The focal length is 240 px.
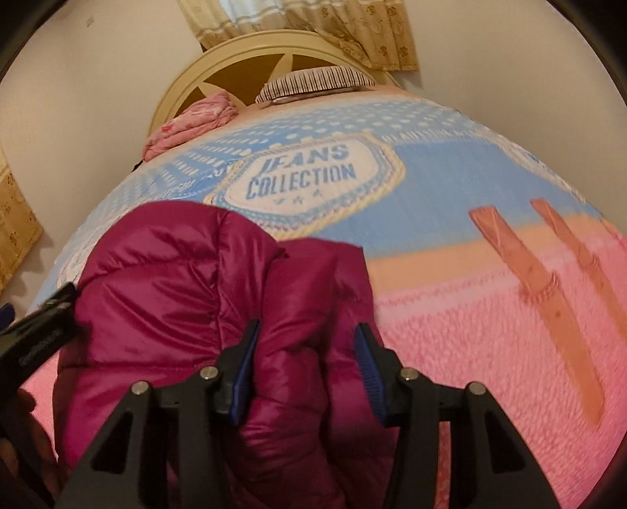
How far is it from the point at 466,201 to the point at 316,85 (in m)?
1.163

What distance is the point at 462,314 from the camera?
15.7 centimetres

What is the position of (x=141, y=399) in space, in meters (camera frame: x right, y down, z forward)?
(-0.052, 0.042, 0.054)

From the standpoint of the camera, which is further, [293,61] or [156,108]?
[156,108]

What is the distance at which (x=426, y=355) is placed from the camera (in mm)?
145

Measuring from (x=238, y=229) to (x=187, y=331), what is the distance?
6.0 cm

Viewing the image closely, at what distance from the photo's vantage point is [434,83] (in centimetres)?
117.4

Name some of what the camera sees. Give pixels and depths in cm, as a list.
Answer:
- blanket (490, 333): 13.8 cm
- jacket (188, 297): 10.6 cm

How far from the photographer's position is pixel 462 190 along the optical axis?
26.0cm

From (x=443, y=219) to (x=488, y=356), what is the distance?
16.0 centimetres

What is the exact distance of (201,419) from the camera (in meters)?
0.051

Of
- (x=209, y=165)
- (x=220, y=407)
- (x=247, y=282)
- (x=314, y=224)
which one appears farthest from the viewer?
(x=209, y=165)

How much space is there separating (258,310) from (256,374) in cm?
3.7

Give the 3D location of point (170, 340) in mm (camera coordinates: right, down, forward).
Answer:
(-62, 33, 94)

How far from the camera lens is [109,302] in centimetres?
9.5

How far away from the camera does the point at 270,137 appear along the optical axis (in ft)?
1.844

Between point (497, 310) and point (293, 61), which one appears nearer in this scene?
point (497, 310)

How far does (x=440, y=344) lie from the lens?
147 mm
